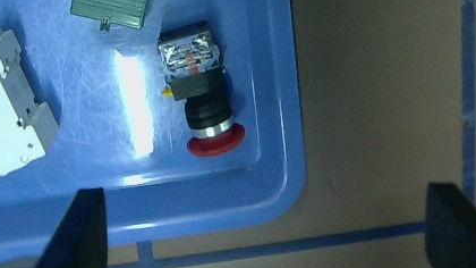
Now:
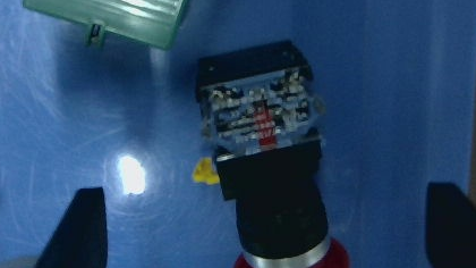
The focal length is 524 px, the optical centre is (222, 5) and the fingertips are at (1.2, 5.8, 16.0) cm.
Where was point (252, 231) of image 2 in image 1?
[192, 117]
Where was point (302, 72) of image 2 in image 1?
[206, 34]
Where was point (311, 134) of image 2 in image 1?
[214, 65]
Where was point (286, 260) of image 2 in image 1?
[210, 128]
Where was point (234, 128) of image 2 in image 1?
[176, 65]
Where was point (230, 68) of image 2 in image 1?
[173, 35]
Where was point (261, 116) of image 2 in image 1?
[188, 58]
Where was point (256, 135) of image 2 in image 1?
[187, 67]
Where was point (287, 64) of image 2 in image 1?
[199, 31]
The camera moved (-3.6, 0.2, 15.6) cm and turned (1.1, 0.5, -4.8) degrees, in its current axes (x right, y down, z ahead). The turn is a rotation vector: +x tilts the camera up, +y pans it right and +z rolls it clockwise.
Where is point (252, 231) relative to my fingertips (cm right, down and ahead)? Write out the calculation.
Match in image 1: (192, 117)
Lens distortion: small
With the camera's turn undone = (192, 117) rotated by (-1.1, -0.5, 4.8) degrees = (178, 125)
Shift in y = 125 - 231 = -106 px
Pixels from centre = 125 - 5 = 120 px
Depth = (focal length · move down - pixels from centre · move ahead) / shift = (524 · 0.2 - 120 · 15.6) / (-106) = (104.8 - 1872) / (-106) = -1767.2 / (-106) = 16.7 cm
Right of the camera = (x - centre x) · depth / focal length = (252 - 222) · 16.7 / 524 = 1.0 cm
Down from the camera = (y - centre y) · depth / focal length = (231 - 5) · 16.7 / 524 = 7.2 cm
From the fingertips = (right, down, depth) - fingertips = (1.0, 7.2, 16.7) - (1.2, 5.8, 16.0) = (-0.2, 1.4, 0.7) cm
Is that point where the fingertips would close? maybe
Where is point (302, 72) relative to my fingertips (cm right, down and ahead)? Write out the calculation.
Match in image 1: (206, 34)
Lens distortion: small
With the camera's turn undone = (206, 34) rotated by (-1.1, -0.5, 4.8) degrees = (199, 42)
Shift in x = 199 - 302 = -103 px
Pixels from centre = 199 - 222 = -23 px
Depth = (focal length · move right - pixels from centre · move ahead) / shift = (524 · (-3.6) - (-23) · 15.6) / (-103) = (-1886.4 - (-358.8)) / (-103) = -1527.6 / (-103) = 14.8 cm
Right of the camera = (x - centre x) · depth / focal length = (302 - 222) · 14.8 / 524 = 2.3 cm
Down from the camera = (y - centre y) · depth / focal length = (72 - 5) · 14.8 / 524 = 1.9 cm
From the fingertips = (right, down, depth) - fingertips = (2.3, 1.9, 14.8) - (1.2, 5.8, 16.0) = (1.1, -3.9, -1.2) cm
Is that point where the fingertips would close? no
